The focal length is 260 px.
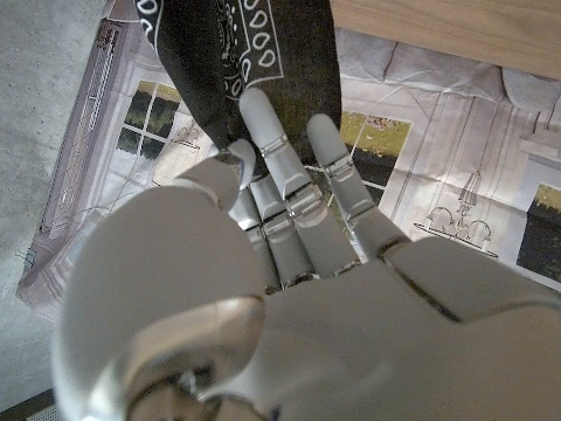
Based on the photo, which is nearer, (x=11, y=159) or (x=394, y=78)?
(x=394, y=78)

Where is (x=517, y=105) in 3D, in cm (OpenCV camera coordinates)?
(37.7, -15.3, 43.5)

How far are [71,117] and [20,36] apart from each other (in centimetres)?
20.6

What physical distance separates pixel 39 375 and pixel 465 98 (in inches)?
69.06

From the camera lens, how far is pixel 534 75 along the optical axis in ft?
1.460

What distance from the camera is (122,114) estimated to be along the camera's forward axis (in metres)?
0.715

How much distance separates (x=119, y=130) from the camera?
712mm

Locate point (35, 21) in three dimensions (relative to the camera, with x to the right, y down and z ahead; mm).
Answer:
(-668, -473, 694)

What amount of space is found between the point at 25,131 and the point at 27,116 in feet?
0.140

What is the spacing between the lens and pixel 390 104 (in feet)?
1.587

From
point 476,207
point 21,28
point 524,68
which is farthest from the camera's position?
point 21,28

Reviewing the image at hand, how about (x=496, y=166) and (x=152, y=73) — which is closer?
(x=496, y=166)

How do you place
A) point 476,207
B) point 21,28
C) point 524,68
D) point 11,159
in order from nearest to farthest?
point 476,207 < point 524,68 < point 21,28 < point 11,159

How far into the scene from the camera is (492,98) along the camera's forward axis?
0.444 m

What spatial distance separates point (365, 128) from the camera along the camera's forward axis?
48.5 cm

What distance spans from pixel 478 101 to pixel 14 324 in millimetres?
1525

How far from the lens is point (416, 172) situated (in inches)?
16.88

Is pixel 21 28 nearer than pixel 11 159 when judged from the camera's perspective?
Yes

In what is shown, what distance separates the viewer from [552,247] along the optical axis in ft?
1.225

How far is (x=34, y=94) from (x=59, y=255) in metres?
0.444

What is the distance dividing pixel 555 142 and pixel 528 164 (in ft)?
0.179

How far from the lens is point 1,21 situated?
25.19 inches

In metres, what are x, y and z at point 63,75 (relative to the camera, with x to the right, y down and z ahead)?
(-0.678, -0.387, 0.794)
